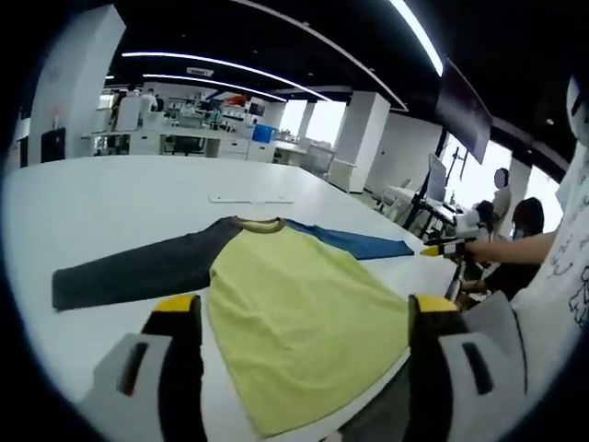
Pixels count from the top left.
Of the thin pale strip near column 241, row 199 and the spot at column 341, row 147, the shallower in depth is the thin pale strip near column 241, row 199.
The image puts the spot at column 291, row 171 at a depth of 1.21 m.
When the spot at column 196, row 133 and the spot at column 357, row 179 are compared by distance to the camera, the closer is the spot at column 196, row 133.
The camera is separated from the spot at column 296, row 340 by 0.22 m.
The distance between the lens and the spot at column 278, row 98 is 5.63 m.
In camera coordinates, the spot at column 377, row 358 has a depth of 0.21 m.
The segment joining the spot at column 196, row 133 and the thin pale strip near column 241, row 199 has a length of 2.38 m.
